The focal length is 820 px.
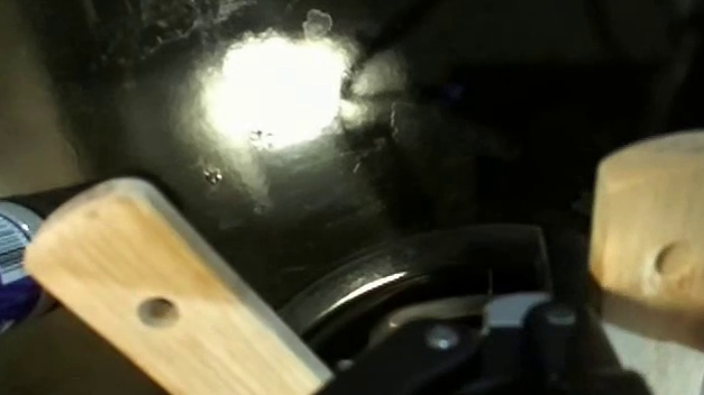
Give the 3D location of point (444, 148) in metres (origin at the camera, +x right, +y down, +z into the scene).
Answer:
(0.033, -0.017, 0.290)

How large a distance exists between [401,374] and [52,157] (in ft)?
0.781

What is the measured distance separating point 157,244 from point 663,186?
0.092m

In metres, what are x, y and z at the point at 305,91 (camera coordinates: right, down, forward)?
(-0.015, -0.037, 0.297)

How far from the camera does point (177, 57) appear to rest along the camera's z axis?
1.001ft

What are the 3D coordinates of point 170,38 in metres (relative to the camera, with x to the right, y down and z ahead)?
(-0.062, -0.056, 0.305)

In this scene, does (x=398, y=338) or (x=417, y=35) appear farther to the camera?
(x=417, y=35)

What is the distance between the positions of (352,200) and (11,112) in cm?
12.5

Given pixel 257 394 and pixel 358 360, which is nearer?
pixel 358 360

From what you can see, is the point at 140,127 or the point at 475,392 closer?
the point at 475,392

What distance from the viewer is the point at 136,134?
31.1 cm

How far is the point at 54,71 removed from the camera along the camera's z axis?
1.031 ft

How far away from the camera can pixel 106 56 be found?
310mm

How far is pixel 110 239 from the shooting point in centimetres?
15.8

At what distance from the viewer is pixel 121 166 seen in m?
0.314

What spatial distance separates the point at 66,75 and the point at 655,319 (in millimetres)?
234

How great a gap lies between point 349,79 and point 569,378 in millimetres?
205

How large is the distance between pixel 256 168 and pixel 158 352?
0.470 ft

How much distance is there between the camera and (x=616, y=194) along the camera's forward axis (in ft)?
0.468

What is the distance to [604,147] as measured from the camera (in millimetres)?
278

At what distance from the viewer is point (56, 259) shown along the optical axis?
0.159 meters

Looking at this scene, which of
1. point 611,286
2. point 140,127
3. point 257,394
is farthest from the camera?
point 140,127

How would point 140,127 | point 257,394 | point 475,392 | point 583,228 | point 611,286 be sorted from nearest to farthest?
point 475,392 < point 611,286 < point 257,394 < point 583,228 < point 140,127
